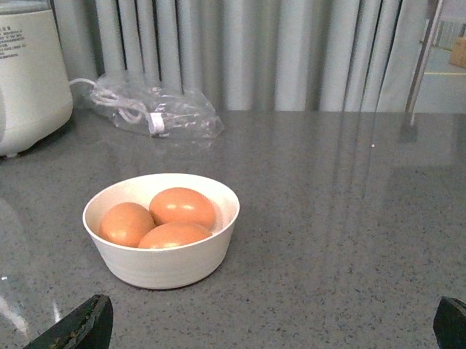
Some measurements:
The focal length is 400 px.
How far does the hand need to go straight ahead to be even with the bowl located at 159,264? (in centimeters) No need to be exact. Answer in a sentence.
Along the gripper's pointing direction, the bowl located at 159,264 lies ahead of the fingertips by 14 cm.
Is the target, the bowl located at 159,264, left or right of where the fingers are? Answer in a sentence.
The bowl located at 159,264 lies to the gripper's left.
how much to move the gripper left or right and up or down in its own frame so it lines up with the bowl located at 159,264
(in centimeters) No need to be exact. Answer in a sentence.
The in-plane displacement from the gripper axis to the bowl located at 159,264 amounts to 6 cm left and 9 cm down.
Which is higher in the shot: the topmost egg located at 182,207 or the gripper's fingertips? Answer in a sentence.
In the shot, the topmost egg located at 182,207 appears higher than the gripper's fingertips.
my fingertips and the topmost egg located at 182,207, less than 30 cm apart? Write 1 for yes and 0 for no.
1
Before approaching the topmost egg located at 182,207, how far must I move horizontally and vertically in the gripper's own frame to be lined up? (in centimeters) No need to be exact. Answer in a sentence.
In gripper coordinates, pointing the fingers straight at the topmost egg located at 182,207 calls for a shift of 5 cm left and 9 cm down.
